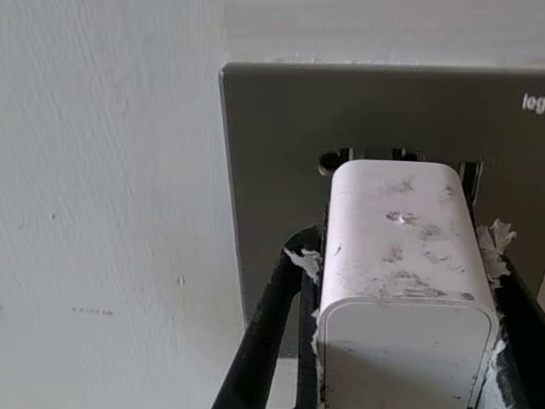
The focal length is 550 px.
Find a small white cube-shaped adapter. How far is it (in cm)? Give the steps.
Location: (407, 333)
Edges: (318, 321), (497, 328)
Apparent size = √((497 − 318)² + (328 − 321)²) = 179 px
True size ≈ 2.8 cm
Distance from the camera = focal length × true size / apparent size = 550 × 2.8 / 179 = 8.6 cm
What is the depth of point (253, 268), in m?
0.15
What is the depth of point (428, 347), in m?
0.09
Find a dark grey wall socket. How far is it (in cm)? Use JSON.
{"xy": [494, 118], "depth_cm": 12.9}
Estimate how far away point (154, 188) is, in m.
0.15
